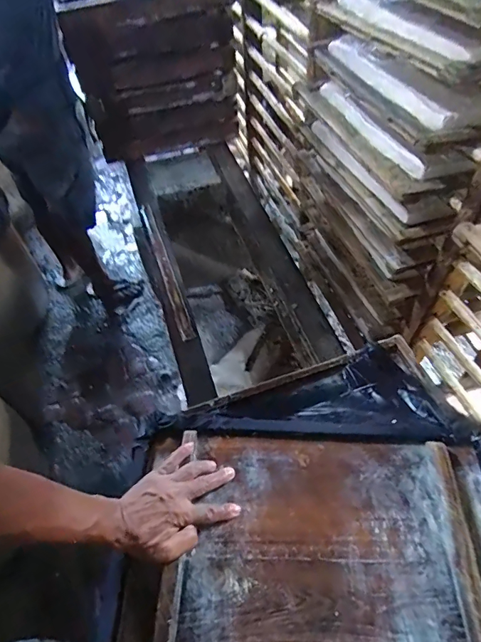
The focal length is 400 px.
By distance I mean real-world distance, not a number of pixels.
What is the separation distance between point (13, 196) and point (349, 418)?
2152mm

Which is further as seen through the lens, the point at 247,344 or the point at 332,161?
the point at 247,344

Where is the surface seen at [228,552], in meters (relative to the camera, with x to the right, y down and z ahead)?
(-0.017, 0.314, 0.540)

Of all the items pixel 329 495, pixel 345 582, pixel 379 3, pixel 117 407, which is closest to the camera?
pixel 345 582

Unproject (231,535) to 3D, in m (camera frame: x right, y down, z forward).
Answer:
(-0.012, 0.297, 0.552)

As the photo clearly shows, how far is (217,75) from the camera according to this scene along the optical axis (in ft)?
4.73

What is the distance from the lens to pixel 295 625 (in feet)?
1.61

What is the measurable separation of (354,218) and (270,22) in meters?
1.93

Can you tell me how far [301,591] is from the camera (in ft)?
1.68

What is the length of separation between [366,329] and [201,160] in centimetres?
88.2

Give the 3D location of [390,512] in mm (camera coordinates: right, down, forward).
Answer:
(213, 270, 565)

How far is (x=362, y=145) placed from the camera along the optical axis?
97.3 cm

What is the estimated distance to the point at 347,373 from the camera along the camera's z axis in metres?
0.79

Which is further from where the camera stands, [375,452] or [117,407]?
[117,407]

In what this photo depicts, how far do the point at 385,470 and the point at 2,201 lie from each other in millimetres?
1410

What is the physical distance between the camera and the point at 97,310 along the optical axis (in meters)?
1.93

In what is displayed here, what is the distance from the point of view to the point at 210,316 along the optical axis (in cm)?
176.4

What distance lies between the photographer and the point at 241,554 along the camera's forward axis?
539mm

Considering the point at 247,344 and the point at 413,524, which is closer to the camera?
the point at 413,524

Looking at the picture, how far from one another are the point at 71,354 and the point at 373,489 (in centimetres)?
155.4

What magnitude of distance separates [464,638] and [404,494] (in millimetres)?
167

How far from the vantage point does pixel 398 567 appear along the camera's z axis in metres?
0.52

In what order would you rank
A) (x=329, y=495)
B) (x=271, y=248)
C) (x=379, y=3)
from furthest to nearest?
(x=271, y=248)
(x=379, y=3)
(x=329, y=495)
